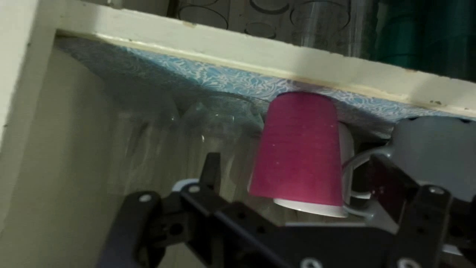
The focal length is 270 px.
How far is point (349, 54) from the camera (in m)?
0.46
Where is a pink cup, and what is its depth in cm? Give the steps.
Location: (296, 179)
Edge pixels: (260, 140), (340, 160)
Size in the image = √((340 - 260)² + (160 - 140)²) = 82 px
Actual size ≈ 6.3 cm
Distance = focal length × actual size / size in the image = 270 × 6.3 / 82 = 20.7 cm
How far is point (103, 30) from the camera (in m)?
0.17
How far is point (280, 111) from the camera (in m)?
0.22
